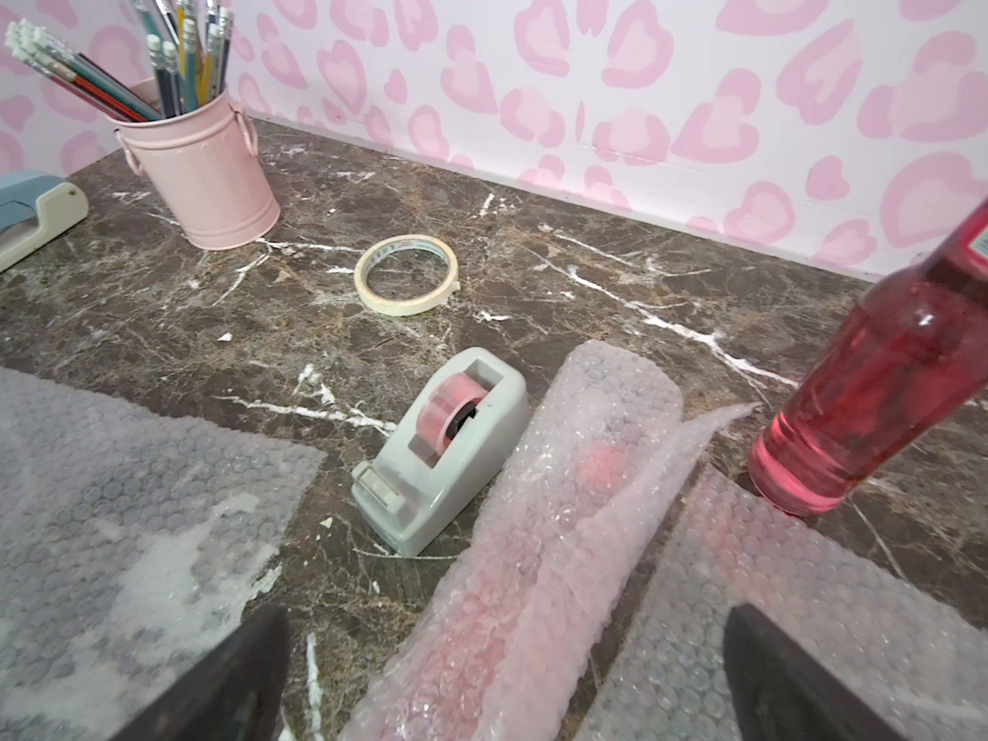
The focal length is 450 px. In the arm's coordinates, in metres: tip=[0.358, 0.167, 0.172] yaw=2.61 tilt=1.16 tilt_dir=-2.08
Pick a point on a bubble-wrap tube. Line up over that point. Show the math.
Bubble-wrap tube: at (464, 704)
Spot straight below the gripper: (516, 692)
Offset right in the picture ≈ -0.020 m
Offset up in the picture ≈ -0.004 m
Picture right, in the arm's axes = (cos(yaw), sin(yaw)) = (cos(2.61), sin(2.61)) = (-0.862, 0.507)
Picture up, in the arm's axes = (-sin(yaw), cos(yaw)) = (-0.507, -0.862)
Move = offset right · picture right + offset up · picture up = -0.020 · (-0.862, 0.507) + (-0.004) · (-0.507, -0.862) = (0.019, -0.007) m
Target = tip + move = (0.358, 0.167) + (0.019, -0.007) = (0.377, 0.160) m
Length of the move = √(0.019² + (-0.007)²) = 0.02025 m
Lined up already (within 0.02 m)? 0.02025 ≥ 0.02, so no
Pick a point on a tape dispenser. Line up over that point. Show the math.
Tape dispenser: at (455, 439)
Spot straight below the gripper: (516, 692)
Offset right in the picture ≈ -0.035 m
Offset up in the picture ≈ 0.117 m
Picture right, in the arm's axes = (cos(yaw), sin(yaw)) = (cos(2.61), sin(2.61)) = (-0.862, 0.507)
Picture up, in the arm's axes = (-sin(yaw), cos(yaw)) = (-0.507, -0.862)
Move = offset right · picture right + offset up · picture up = -0.035 · (-0.862, 0.507) + 0.117 · (-0.507, -0.862) = (-0.029, -0.119) m
Target = tip + move = (0.358, 0.167) + (-0.029, -0.119) = (0.329, 0.048) m
Length of the move = √((-0.029)² + (-0.119)²) = 0.122 m
Lined up already (within 0.02 m)? 0.122 ≥ 0.02, so no
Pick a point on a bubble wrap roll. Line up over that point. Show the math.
Bubble wrap roll: at (983, 713)
Spot straight below the gripper: (516, 692)
Offset right in the picture ≈ 0.219 m
Offset up in the picture ≈ 0.001 m
Picture right, in the arm's axes = (cos(yaw), sin(yaw)) = (cos(2.61), sin(2.61)) = (-0.862, 0.507)
Picture up, in the arm's axes = (-sin(yaw), cos(yaw)) = (-0.507, -0.862)
Move = offset right · picture right + offset up · picture up = 0.219 · (-0.862, 0.507) + 0.001 · (-0.507, -0.862) = (-0.189, 0.110) m
Target = tip + move = (0.358, 0.167) + (-0.189, 0.110) = (0.169, 0.277) m
Length of the move = √((-0.189)² + 0.110²) = 0.219 m
Lined up already (within 0.02 m)? 0.219 ≥ 0.02, so no
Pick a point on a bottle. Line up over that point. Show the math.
Bottle: at (929, 335)
Spot straight below the gripper: (516, 692)
Offset right in the picture ≈ 0.160 m
Offset up in the picture ≈ 0.100 m
Picture right, in the arm's axes = (cos(yaw), sin(yaw)) = (cos(2.61), sin(2.61)) = (-0.862, 0.507)
Picture up, in the arm's axes = (-sin(yaw), cos(yaw)) = (-0.507, -0.862)
Move = offset right · picture right + offset up · picture up = 0.160 · (-0.862, 0.507) + 0.100 · (-0.507, -0.862) = (-0.189, -0.005) m
Target = tip + move = (0.358, 0.167) + (-0.189, -0.005) = (0.169, 0.162) m
Length of the move = √((-0.189)² + (-0.005)²) = 0.189 m
Lined up already (within 0.02 m)? 0.189 ≥ 0.02, so no
